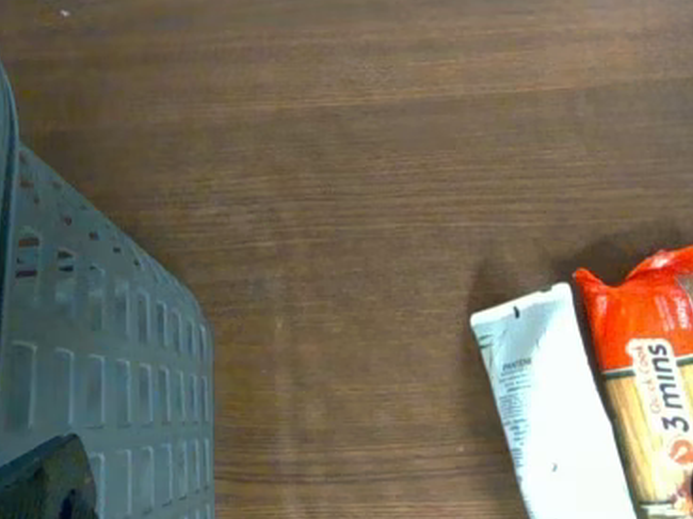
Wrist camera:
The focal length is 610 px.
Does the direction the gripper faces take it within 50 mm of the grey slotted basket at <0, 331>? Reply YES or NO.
NO
